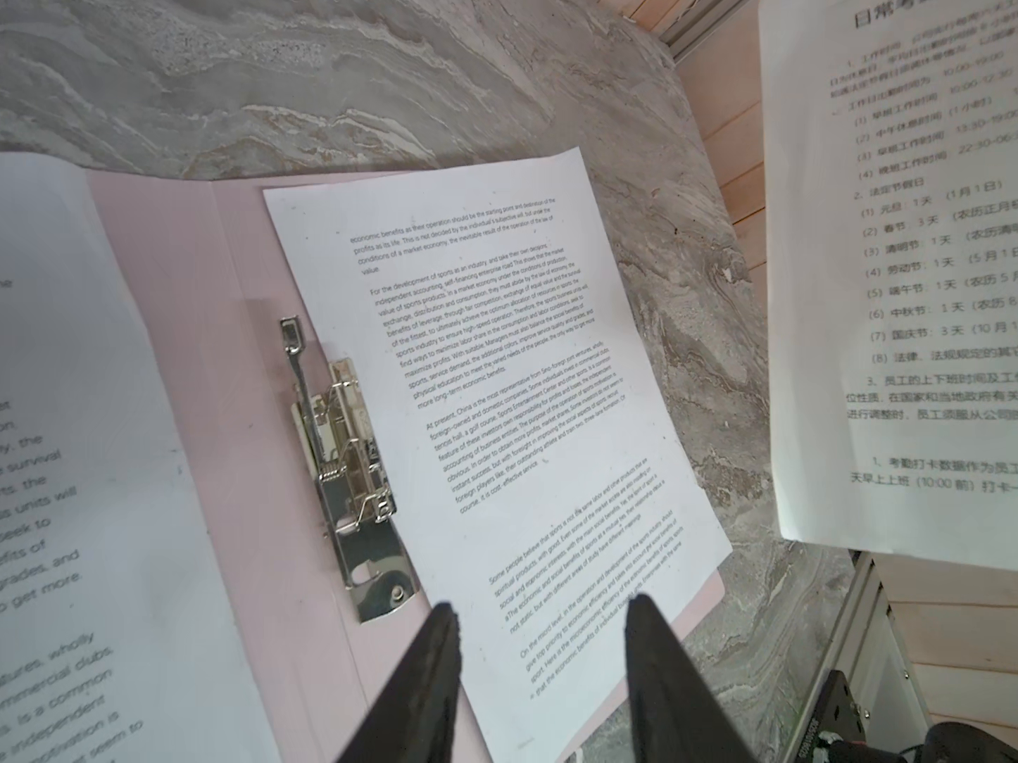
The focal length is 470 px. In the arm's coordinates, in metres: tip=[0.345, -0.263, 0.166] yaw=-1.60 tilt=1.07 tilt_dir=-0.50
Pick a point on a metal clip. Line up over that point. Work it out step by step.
Metal clip: pixel (332, 421)
Spot straight below the gripper: (310, 608)
Offset right in the image: about -0.007 m, ignoring height (the point only appears right of the landing spot because of the viewpoint)
Offset up in the image: about 0.072 m
Image right, in the arm's axes = (cos(yaw), sin(yaw)) = (cos(-1.60), sin(-1.60)) = (-0.029, -1.000)
Image up, in the arm's axes = (-sin(yaw), cos(yaw)) = (1.000, -0.029)
Move = offset right * image right + offset up * image up = -0.007 * (-0.029, -1.000) + 0.072 * (1.000, -0.029) = (0.072, 0.005) m
Target = tip + move = (0.345, -0.263) + (0.072, 0.005) = (0.417, -0.258) m
Length of the move = sqrt(0.072^2 + 0.005^2) = 0.072 m
Already lined up (within 0.02 m)? 0.072 >= 0.02, so no
